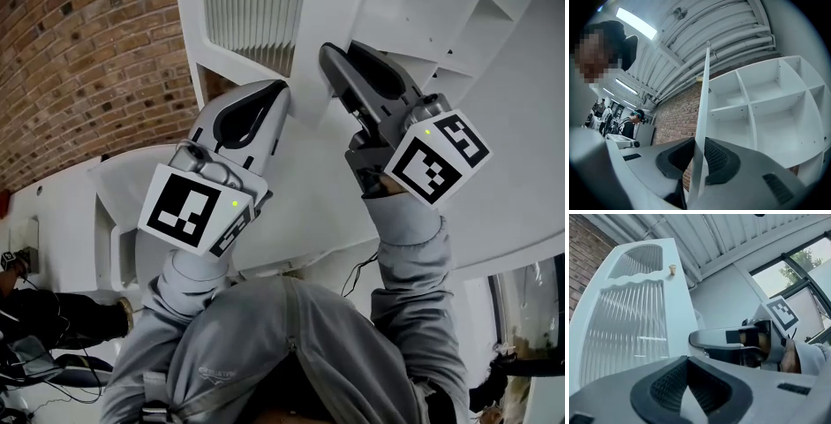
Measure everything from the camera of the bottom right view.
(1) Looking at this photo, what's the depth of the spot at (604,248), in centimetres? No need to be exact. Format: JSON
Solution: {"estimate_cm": 53}
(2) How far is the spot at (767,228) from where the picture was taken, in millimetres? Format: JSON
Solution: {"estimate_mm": 1255}
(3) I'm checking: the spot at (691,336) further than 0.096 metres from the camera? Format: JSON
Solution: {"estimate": true}
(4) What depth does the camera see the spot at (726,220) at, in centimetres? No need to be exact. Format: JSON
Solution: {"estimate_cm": 108}
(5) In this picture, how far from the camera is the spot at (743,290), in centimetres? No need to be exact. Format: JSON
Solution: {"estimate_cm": 138}
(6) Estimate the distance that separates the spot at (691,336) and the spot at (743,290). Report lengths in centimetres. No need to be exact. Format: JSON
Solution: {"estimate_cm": 145}
